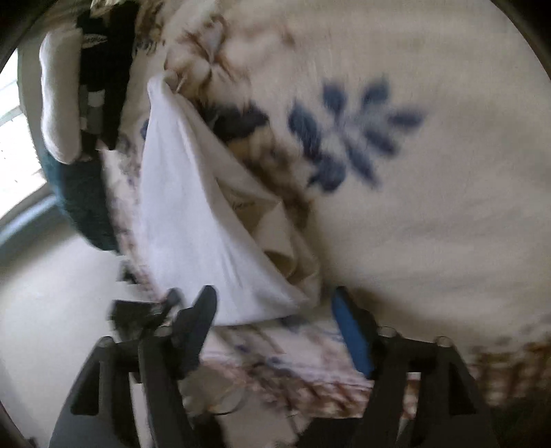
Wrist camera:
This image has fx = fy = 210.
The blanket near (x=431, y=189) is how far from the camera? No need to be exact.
Roughly 9 cm.
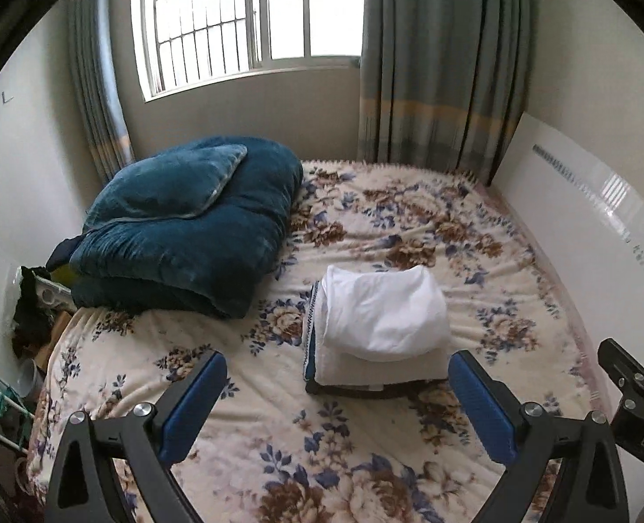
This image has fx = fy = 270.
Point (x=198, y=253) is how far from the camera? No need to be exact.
Roughly 59 cm.
